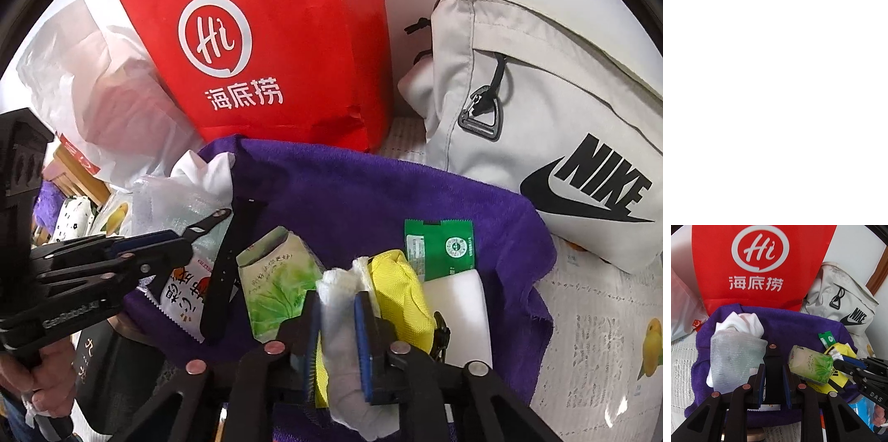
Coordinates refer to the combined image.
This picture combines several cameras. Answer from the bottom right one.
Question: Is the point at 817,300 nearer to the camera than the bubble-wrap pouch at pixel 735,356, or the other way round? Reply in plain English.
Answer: The closer one is the bubble-wrap pouch at pixel 735,356.

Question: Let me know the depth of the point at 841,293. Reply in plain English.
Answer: Depth: 22.7 centimetres.

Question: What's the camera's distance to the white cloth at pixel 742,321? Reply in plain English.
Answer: Close to 13.3 centimetres.

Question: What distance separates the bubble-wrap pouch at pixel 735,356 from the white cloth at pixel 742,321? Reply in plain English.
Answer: roughly 4.8 centimetres

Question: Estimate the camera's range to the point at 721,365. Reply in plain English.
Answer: Close to 9.8 centimetres.

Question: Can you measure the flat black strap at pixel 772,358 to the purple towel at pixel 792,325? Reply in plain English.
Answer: Straight line: 12.8 centimetres.

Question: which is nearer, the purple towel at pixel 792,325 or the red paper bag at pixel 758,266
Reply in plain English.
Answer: The red paper bag is nearer.

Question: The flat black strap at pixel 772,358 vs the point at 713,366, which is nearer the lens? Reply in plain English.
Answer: The closer one is the point at 713,366.

